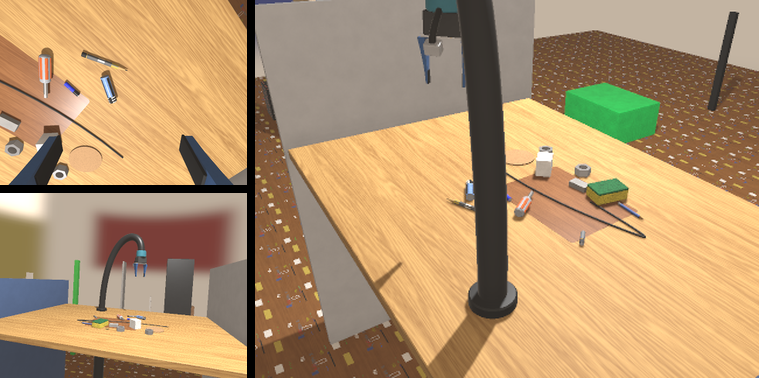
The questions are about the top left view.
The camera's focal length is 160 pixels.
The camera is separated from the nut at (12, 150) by 45 centimetres.
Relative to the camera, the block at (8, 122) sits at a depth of 41 centimetres.
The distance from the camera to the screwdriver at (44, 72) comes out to 36 centimetres.
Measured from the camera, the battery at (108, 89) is 38 centimetres away.
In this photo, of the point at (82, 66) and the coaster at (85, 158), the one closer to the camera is the point at (82, 66).
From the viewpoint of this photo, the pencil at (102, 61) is 37 centimetres away.
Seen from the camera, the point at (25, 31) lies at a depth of 35 centimetres.
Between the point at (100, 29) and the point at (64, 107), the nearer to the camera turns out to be the point at (100, 29).
